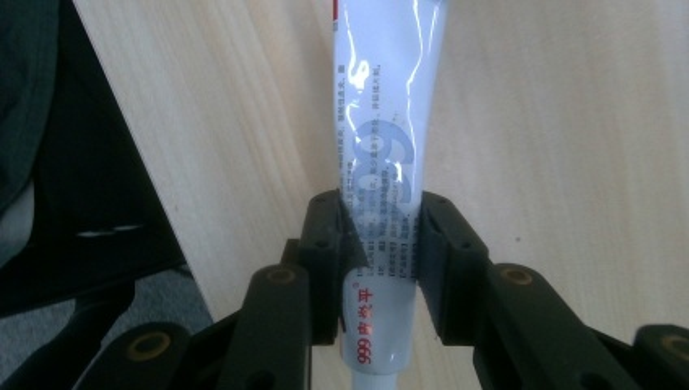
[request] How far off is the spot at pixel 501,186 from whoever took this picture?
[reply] ~13.6 centimetres
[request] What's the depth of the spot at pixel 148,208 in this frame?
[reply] ~25.2 centimetres
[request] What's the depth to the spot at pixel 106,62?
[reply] ~11.8 centimetres
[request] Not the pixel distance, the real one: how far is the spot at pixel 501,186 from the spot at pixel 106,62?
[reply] ~14.8 centimetres
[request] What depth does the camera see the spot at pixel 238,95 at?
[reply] ~12.3 centimetres
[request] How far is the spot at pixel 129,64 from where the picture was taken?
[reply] ~11.9 centimetres
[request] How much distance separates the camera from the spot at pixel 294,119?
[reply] ~12.6 centimetres
